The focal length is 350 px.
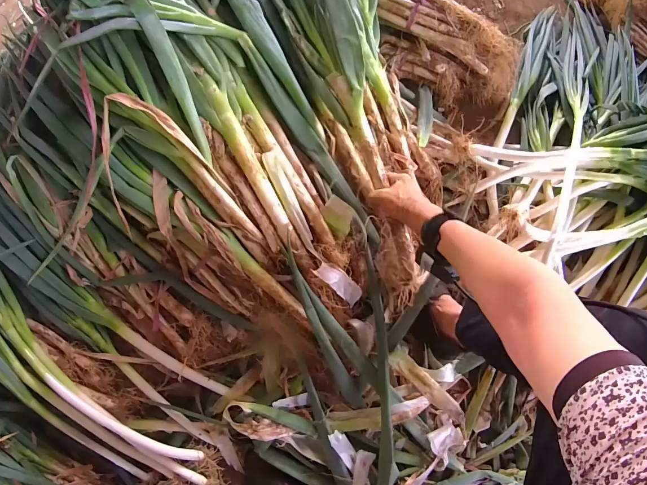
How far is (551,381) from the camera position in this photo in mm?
205

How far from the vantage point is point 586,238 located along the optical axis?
57.7 cm

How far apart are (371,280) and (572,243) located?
424 mm

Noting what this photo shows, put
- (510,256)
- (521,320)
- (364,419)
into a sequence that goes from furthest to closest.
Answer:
(364,419)
(510,256)
(521,320)

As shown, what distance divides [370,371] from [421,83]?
67.2 centimetres

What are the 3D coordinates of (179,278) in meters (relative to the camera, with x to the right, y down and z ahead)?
(-0.266, 0.065, 0.601)

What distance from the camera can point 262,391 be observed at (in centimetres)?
63.8

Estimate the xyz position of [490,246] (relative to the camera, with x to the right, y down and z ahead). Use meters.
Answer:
(0.175, 0.003, 0.336)

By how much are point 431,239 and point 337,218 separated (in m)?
0.19

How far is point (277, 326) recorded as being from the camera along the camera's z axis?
0.61 m

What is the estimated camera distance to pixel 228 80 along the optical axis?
0.51 metres

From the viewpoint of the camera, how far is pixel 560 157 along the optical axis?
0.55m

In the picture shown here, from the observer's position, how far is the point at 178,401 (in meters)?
0.65

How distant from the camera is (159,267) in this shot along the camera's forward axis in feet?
1.94

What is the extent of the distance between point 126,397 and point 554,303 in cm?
71.3

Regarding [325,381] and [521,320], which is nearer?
[521,320]

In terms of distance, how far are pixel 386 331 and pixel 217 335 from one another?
0.31 metres

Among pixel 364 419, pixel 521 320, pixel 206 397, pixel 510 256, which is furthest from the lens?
pixel 206 397

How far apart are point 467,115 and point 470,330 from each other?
21.42 inches

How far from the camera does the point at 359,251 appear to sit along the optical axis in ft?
1.99

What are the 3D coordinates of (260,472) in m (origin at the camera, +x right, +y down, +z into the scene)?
(-0.133, 0.466, 0.586)
